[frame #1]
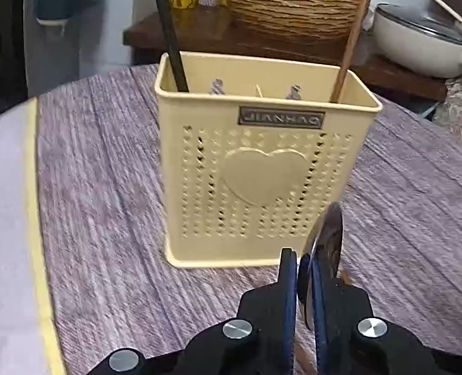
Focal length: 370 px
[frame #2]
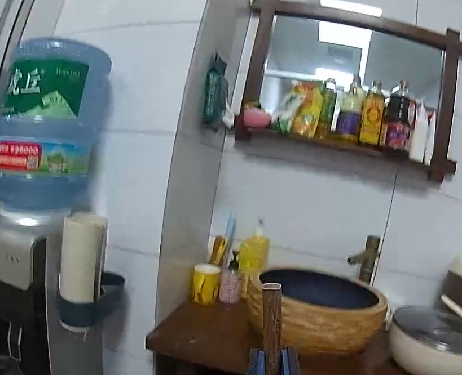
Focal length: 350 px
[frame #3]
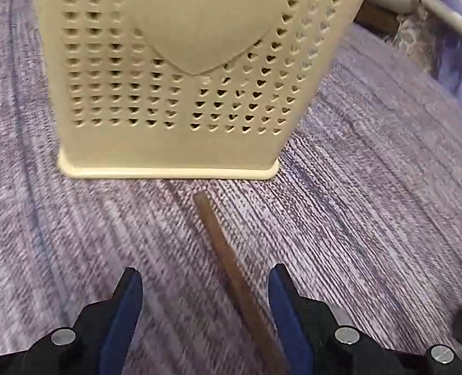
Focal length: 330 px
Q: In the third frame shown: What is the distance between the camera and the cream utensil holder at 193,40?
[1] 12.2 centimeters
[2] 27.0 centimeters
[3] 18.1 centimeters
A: 1
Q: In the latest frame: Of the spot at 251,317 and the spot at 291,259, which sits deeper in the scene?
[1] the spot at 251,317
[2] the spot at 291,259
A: 2
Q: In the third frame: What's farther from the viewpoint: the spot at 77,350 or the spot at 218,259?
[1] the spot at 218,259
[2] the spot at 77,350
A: 1
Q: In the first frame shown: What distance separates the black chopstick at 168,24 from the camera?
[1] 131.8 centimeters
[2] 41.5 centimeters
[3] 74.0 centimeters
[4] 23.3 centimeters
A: 4
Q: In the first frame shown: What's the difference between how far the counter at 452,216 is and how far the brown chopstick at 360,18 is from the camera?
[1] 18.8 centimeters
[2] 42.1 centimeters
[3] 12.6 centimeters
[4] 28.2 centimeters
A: 3
